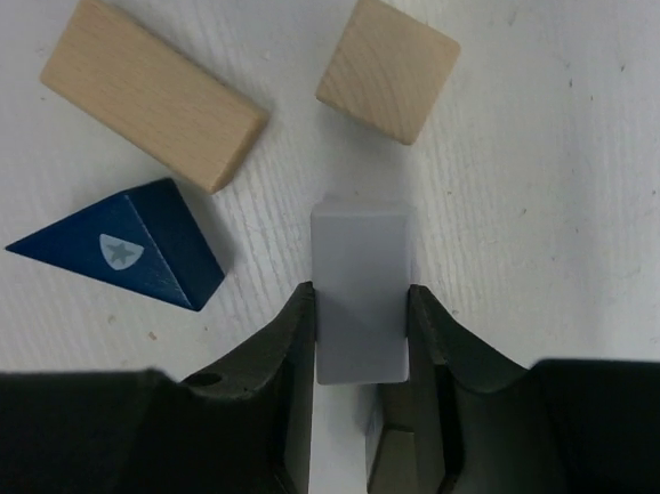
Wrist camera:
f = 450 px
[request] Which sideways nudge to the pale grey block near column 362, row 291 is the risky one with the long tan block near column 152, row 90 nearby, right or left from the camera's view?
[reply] left
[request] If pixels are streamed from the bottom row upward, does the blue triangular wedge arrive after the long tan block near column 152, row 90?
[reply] no
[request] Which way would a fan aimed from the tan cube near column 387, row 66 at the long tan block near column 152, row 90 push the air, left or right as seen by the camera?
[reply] left
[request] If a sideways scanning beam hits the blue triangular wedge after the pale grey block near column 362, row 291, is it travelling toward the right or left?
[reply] left
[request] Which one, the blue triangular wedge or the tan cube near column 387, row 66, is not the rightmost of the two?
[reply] the blue triangular wedge
